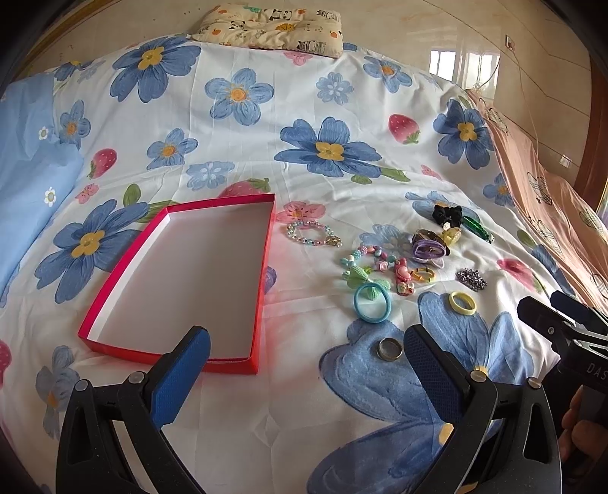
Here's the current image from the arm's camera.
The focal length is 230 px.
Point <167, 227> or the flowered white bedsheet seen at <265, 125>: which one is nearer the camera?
Of point <167, 227> and the flowered white bedsheet seen at <265, 125>, the lower depth value goes to point <167, 227>.
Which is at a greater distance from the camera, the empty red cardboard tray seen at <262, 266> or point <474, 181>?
In terms of distance to the camera, between the empty red cardboard tray seen at <262, 266> and point <474, 181> the larger belongs to point <474, 181>.
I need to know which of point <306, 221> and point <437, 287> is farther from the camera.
When point <306, 221> and point <437, 287> are compared by camera distance, the farther is point <306, 221>.
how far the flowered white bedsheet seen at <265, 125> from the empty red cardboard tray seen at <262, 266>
The straight-line distance between the flowered white bedsheet seen at <265, 125> and the empty red cardboard tray seen at <262, 266> is 477 mm.
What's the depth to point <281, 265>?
Seen from the camera, point <281, 265> lies at a depth of 281 mm.
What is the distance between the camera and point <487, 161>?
The camera sees point <487, 161> at a depth of 566 mm.
